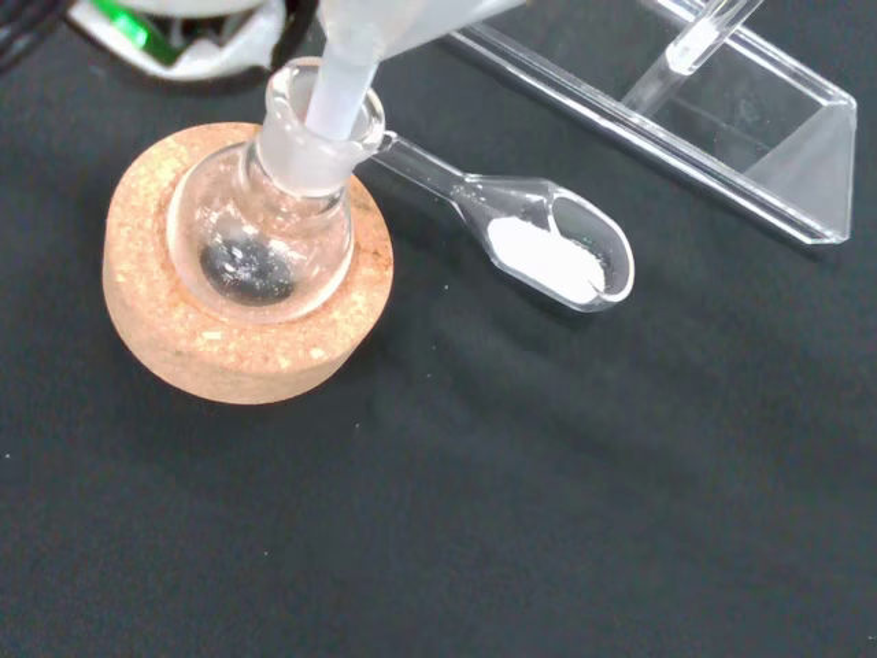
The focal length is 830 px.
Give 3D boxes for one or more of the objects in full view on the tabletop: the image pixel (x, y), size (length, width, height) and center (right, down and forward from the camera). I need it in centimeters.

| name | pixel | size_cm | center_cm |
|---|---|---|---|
| glass weighing funnel | [541, 233] | [10.1, 3.0, 2.6] | [2.5, -3.8, 29.5] |

